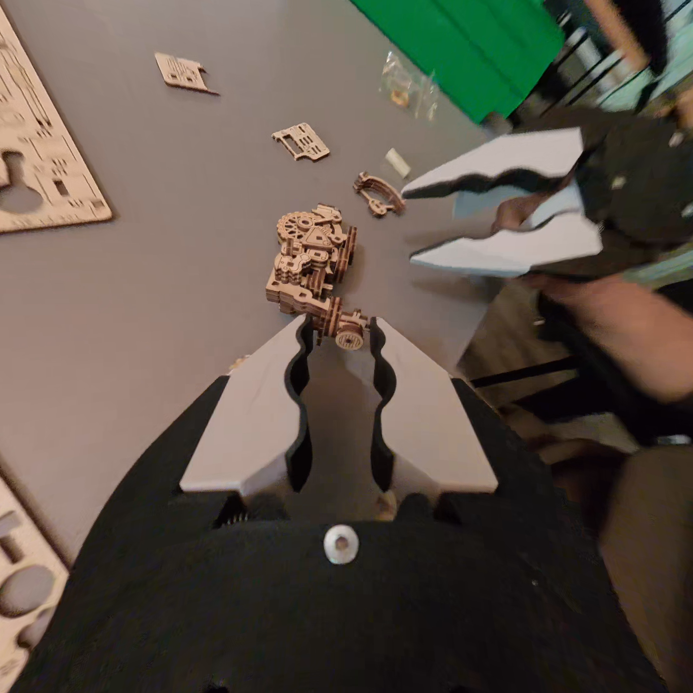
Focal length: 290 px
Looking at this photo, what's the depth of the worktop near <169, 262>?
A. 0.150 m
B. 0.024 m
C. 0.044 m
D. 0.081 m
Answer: A. 0.150 m
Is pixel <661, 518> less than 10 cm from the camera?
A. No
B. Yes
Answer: A. No
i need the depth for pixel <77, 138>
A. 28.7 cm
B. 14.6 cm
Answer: B. 14.6 cm
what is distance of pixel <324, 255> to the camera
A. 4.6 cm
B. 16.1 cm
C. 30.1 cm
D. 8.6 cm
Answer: B. 16.1 cm
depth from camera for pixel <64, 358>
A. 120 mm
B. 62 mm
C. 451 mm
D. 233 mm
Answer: A. 120 mm
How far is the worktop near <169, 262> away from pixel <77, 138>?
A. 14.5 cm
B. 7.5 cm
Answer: B. 7.5 cm
